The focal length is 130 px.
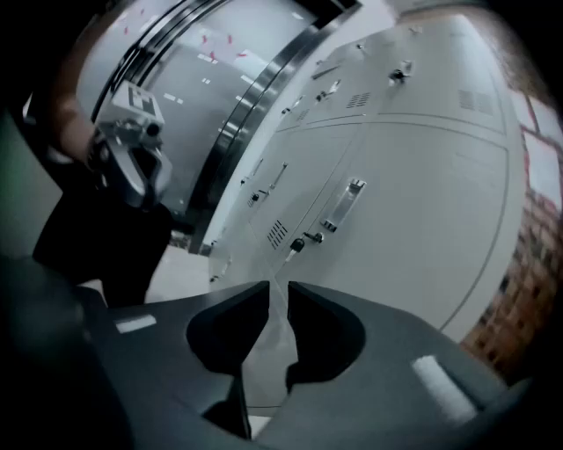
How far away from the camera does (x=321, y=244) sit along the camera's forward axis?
0.848 ft

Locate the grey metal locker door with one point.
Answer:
[423,203]

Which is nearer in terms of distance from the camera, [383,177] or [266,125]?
[383,177]

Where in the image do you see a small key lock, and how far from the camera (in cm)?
(319, 238), 26.1 cm

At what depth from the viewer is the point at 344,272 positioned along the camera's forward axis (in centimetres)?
20.5

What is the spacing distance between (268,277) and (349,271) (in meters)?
0.22

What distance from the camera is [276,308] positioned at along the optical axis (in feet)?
0.93

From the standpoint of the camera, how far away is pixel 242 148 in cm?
70.1

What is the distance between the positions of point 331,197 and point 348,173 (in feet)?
0.21

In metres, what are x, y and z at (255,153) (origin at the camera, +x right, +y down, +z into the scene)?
(-0.156, -0.418, 0.732)

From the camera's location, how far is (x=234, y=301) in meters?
0.06

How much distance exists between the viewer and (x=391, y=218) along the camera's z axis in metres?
0.17

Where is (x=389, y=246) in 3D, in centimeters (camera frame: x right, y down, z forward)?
(16.0, 3.5, 16.4)

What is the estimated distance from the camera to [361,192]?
22.3cm

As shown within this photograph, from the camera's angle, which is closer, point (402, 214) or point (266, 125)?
point (402, 214)

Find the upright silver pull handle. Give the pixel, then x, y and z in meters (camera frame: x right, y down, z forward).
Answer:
(344, 203), at (0.124, -0.039, 0.247)

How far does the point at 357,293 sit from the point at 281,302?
17.4 cm

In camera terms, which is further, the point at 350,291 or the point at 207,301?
the point at 350,291

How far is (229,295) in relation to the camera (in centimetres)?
6.9

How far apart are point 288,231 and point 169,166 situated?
28.6 centimetres
